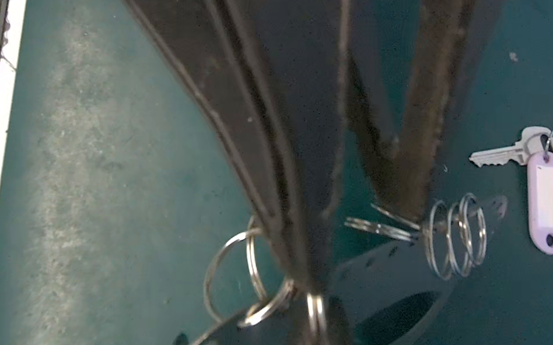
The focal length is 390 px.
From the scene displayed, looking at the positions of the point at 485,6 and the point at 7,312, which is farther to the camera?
the point at 7,312

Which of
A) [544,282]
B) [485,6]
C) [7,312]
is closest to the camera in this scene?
[485,6]

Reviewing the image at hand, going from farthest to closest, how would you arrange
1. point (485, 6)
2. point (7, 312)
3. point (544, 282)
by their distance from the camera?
1. point (544, 282)
2. point (7, 312)
3. point (485, 6)

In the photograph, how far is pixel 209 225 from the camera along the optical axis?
0.185 metres

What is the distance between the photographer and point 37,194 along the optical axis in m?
0.181

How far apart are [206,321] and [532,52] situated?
0.221 metres

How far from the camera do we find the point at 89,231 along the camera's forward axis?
0.593 ft

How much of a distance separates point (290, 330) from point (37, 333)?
0.428 ft

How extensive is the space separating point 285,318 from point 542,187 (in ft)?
0.505

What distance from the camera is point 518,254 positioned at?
0.654 ft

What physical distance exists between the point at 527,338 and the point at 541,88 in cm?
12.4

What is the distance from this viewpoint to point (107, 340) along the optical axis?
0.178 m

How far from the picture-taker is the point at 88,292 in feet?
0.586

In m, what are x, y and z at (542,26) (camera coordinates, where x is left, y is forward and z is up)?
(-0.163, 0.216, 0.083)

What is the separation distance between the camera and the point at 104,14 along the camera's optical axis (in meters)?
0.191

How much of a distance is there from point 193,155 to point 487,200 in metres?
0.148

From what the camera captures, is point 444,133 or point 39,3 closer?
point 444,133

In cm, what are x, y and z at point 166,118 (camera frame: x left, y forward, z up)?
(5.1, 18.9, 2.6)

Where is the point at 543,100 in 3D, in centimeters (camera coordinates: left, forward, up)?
(-15.5, 21.1, 3.9)

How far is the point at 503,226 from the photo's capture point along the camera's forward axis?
200 mm

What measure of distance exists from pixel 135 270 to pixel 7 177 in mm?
66

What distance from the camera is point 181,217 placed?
0.606ft
